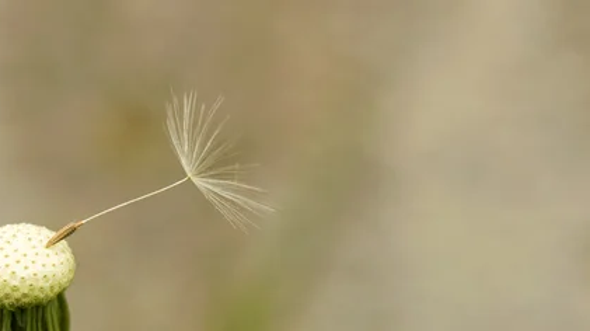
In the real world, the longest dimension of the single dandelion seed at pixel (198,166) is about 0.02 meters.
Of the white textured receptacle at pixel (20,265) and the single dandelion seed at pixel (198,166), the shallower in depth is the white textured receptacle.
